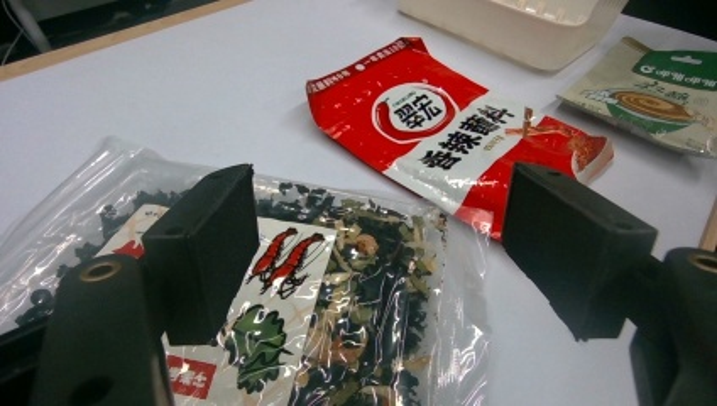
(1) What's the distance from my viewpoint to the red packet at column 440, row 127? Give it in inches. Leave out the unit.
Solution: 11.7
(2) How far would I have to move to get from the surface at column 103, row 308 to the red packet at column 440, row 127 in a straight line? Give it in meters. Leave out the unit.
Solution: 0.271
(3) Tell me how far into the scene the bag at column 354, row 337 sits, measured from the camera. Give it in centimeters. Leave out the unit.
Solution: 16.3
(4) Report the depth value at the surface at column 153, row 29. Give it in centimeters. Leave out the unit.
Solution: 40.6
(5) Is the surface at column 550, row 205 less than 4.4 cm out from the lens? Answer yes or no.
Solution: No
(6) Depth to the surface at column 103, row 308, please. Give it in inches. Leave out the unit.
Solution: 2.4
